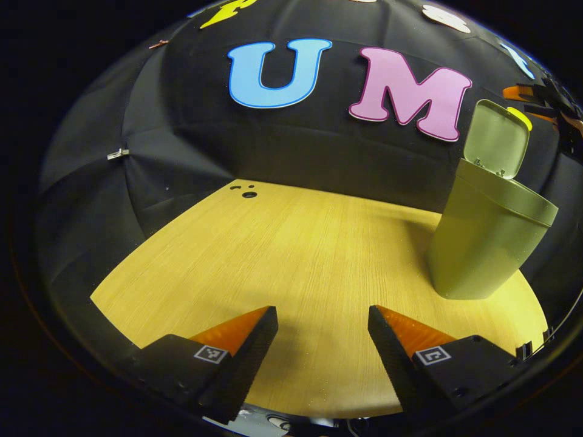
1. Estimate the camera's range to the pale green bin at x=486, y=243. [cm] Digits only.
18.5
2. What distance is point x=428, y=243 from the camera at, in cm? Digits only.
45.3
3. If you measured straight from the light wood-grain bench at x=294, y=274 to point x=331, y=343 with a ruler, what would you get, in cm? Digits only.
16.9
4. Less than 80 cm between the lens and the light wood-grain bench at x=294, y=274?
yes
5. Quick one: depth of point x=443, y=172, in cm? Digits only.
48.0
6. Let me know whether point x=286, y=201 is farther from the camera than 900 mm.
no
